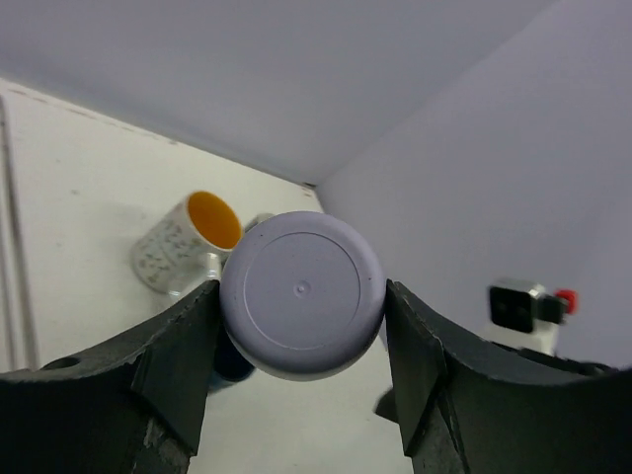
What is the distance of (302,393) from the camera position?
0.595 metres

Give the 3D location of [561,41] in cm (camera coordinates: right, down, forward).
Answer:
(49.9, -41.3, 79.4)

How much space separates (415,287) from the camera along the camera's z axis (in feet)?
3.024

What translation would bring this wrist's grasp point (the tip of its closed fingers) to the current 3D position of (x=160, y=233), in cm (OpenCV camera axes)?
(-18.2, -3.2, 30.3)

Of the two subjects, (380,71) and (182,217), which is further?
(380,71)

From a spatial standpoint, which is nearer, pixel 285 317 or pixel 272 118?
pixel 285 317

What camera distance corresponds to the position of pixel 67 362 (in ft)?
0.251

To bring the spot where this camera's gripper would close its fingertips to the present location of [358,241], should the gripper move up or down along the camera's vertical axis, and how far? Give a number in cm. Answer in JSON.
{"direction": "up", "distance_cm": 2.4}

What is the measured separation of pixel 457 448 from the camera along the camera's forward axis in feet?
0.227

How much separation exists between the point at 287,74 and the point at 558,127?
1.844 feet

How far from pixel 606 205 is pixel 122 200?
84.4 cm

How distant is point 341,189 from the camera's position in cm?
106.8

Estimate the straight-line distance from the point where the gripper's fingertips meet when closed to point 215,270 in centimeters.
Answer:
31.2

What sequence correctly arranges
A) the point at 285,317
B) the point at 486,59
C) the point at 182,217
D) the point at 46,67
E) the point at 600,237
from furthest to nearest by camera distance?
the point at 486,59 > the point at 600,237 > the point at 46,67 > the point at 182,217 > the point at 285,317

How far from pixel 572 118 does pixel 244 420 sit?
825 mm

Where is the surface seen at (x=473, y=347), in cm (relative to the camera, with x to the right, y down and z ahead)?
(3.2, 2.3, 8.1)

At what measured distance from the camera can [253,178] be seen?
0.829m

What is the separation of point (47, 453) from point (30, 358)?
37.0 centimetres

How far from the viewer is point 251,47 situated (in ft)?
2.018

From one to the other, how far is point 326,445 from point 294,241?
54.2cm

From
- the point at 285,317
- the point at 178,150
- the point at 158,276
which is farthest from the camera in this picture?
the point at 178,150

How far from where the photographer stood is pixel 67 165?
48.3 cm

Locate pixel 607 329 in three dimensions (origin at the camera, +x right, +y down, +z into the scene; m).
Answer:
(0.534, 0.167, 0.711)

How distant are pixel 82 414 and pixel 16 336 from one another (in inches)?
14.74

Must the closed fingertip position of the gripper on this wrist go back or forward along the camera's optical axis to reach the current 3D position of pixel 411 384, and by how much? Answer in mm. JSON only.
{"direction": "back", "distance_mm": 50}

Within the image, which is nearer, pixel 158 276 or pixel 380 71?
pixel 158 276

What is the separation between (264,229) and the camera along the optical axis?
13.1 cm
